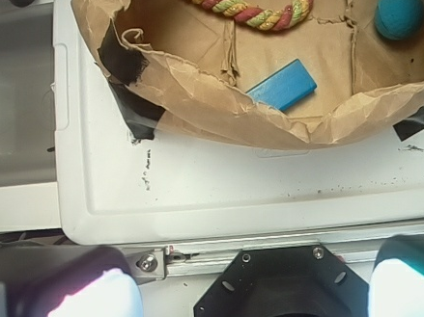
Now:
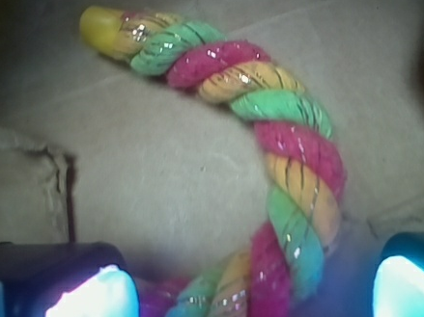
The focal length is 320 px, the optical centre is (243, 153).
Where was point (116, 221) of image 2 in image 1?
[248, 0]
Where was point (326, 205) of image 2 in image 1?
[306, 4]
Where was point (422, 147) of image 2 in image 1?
[340, 5]
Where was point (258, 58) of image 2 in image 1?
out of view
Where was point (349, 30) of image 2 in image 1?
out of view
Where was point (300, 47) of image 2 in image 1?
out of view
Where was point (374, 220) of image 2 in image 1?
[319, 19]
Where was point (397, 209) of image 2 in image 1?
[327, 18]
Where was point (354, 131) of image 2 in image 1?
out of view
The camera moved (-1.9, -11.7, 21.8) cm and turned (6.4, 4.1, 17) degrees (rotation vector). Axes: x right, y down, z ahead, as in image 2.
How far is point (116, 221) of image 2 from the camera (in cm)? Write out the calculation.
Same point in image 1: (248, 0)
Lens distortion: small
Corrected for the turn = (248, 0) rotated by (-6.4, -4.1, -17) degrees = (188, 49)
Parallax in y = 49 - 221 = -172 px
Pixels from centre = 49 - 153 = -104 px
Depth = (focal length * move down - pixels from centre * move ahead) / parallax = (320 * (-11.7) - (-104) * 21.8) / (-172) = (-3744 - (-2267.2)) / (-172) = -1476.8 / (-172) = 8.6 cm
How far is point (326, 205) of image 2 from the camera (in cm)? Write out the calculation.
Same point in image 1: (306, 4)
Lens distortion: small
Corrected for the turn = (306, 4) rotated by (-6.4, -4.1, -17) degrees = (242, 38)
Parallax in y = 38 - 205 = -167 px
Pixels from centre = 38 - 153 = -115 px
Depth = (focal length * move down - pixels from centre * move ahead) / parallax = (320 * (-11.7) - (-115) * 21.8) / (-167) = (-3744 - (-2507)) / (-167) = -1237 / (-167) = 7.4 cm
